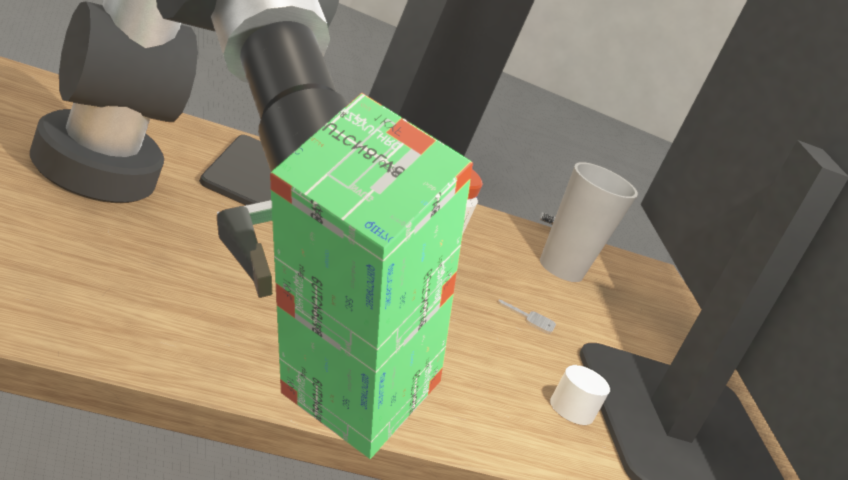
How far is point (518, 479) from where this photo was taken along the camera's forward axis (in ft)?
3.26

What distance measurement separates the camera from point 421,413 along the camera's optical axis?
1.02 metres

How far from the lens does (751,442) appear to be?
1.18 m

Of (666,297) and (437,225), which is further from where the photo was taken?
(666,297)

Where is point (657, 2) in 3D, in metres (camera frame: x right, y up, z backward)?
(0.750, 0.763, -4.191)

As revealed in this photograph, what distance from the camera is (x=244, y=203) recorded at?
122.0 cm

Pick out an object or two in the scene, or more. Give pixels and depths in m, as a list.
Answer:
- cup (585,220): 1.332 m
- phone (240,172): 1.262 m

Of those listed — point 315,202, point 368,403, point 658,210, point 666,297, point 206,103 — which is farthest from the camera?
point 206,103

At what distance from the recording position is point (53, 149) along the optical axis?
1.10 meters

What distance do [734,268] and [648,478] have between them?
0.20 metres

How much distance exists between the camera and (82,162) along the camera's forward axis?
1.09 metres

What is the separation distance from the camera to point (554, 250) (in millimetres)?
1361

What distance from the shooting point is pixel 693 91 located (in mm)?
4300

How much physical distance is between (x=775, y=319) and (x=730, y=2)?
3.29 m

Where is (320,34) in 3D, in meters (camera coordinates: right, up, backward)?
(-0.063, 0.124, -0.791)

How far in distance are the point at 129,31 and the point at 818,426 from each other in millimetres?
628

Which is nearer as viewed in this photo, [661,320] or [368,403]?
[368,403]

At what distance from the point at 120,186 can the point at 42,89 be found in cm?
21.7
